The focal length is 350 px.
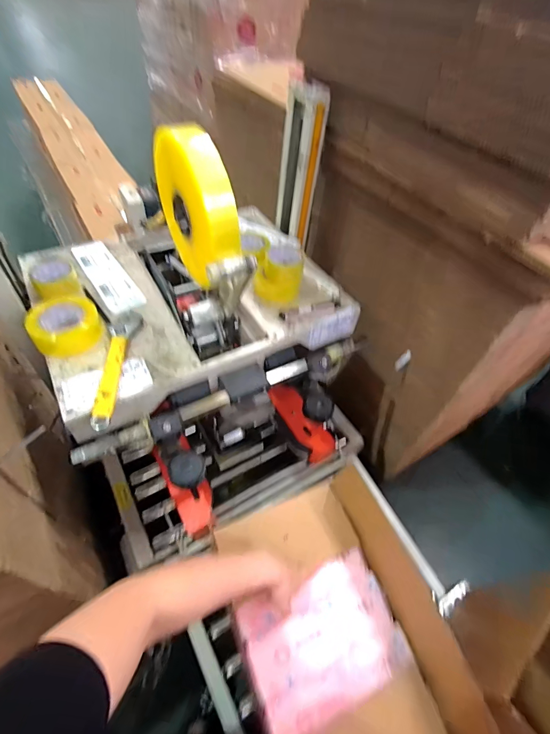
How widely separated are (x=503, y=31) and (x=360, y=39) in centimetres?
30.8

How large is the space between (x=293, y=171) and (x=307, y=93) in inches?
6.77

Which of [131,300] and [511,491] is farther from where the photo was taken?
[511,491]

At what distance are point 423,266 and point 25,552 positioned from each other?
98.6 cm

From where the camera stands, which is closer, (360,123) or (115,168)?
(360,123)

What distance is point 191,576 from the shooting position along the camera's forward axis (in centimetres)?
41.4

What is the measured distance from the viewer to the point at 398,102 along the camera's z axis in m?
0.700

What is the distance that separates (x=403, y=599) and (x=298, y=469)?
1.466 feet

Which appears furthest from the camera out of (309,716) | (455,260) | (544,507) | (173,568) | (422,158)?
(544,507)

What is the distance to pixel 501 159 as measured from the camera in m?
0.587

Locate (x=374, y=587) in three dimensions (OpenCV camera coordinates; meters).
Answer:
(0.181, 0.399, 0.643)

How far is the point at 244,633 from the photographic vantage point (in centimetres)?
59.4

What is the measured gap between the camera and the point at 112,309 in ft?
2.576

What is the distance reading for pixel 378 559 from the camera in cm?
64.5

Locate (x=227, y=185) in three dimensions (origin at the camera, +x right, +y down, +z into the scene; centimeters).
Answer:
(-7.3, -27.7, 54.1)

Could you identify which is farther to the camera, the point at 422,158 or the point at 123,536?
the point at 123,536

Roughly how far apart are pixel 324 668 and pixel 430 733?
0.550 feet

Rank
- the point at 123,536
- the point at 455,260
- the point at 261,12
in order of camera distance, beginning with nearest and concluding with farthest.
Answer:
1. the point at 455,260
2. the point at 123,536
3. the point at 261,12

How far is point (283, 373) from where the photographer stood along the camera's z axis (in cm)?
79.2

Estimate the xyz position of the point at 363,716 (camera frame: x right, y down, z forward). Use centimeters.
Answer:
(13.5, 53.5, 54.3)

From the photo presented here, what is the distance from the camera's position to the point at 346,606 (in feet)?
2.056

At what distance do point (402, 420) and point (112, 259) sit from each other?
0.982 metres

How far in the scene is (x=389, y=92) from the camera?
28.07 inches
